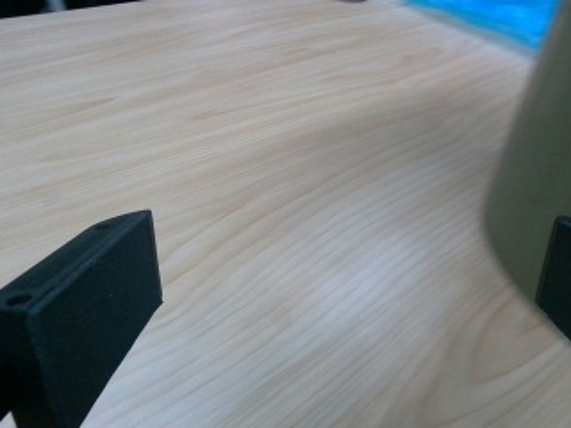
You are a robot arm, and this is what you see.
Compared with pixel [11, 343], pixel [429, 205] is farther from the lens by 15.7 centimetres.
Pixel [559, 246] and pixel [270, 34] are 35.8 centimetres apart.
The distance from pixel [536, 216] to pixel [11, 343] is 17.5 centimetres.
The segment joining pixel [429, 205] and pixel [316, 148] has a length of 8.0 centimetres.
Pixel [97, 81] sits 30.5 centimetres from the camera.
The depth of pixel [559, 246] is 8.0 centimetres.
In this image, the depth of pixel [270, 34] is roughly 37.9 centimetres.
